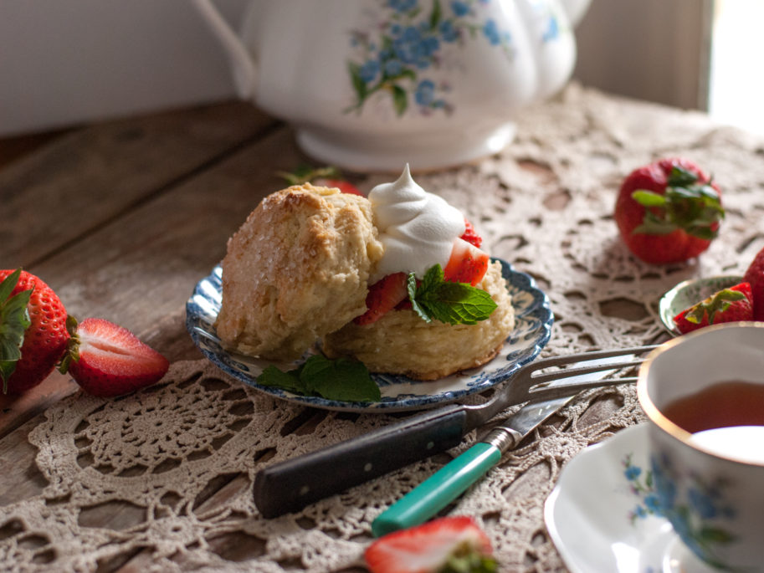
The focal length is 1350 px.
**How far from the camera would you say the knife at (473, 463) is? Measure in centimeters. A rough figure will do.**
49

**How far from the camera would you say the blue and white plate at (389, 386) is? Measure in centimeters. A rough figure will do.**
55

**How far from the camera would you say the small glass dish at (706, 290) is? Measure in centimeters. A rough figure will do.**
61

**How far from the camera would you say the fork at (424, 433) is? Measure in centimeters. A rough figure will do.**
50

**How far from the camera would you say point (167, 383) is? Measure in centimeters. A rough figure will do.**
57

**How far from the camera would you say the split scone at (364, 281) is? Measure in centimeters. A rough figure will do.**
53

